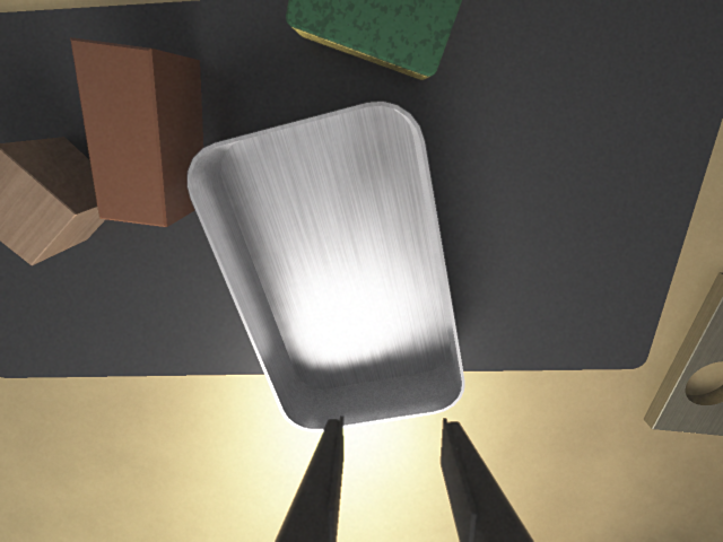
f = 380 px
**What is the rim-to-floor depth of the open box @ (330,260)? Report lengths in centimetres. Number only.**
4.0

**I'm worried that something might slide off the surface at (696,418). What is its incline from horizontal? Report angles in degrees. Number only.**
0

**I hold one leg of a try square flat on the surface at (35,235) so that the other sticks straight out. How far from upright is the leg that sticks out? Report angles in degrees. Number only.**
0

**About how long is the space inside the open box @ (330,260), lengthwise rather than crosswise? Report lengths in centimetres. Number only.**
18.5

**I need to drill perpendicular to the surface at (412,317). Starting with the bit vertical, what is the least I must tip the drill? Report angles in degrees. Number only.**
0

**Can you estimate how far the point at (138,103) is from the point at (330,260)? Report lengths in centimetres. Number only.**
13.0

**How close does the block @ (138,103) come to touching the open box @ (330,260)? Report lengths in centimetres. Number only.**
0.8

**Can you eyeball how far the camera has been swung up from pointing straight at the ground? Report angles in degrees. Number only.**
24

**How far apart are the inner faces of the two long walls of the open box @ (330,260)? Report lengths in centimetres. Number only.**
11.6

